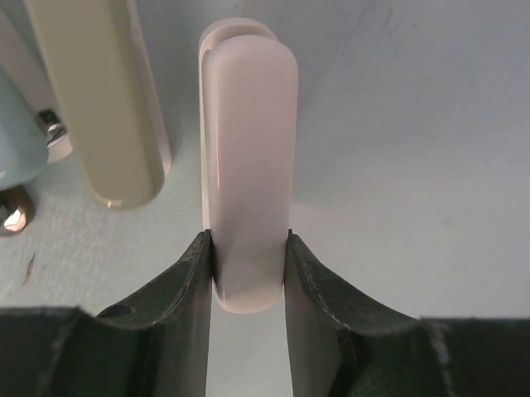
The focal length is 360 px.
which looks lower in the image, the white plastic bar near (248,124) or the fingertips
The fingertips
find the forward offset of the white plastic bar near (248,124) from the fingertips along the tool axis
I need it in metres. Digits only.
0.008
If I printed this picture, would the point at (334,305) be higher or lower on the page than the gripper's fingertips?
Lower
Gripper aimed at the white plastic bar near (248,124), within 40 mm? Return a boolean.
False
